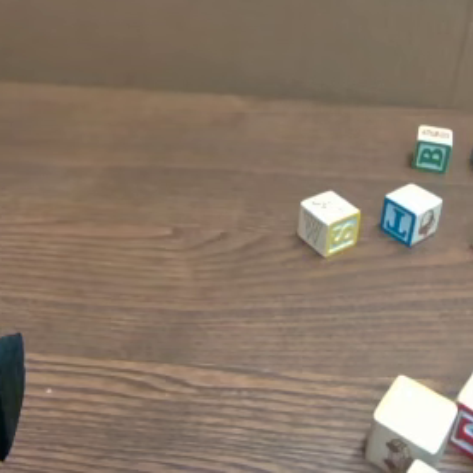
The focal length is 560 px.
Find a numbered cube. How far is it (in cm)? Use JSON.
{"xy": [330, 217], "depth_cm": 37.5}
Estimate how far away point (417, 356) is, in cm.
31.2
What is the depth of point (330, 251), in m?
0.385
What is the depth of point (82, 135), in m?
0.521
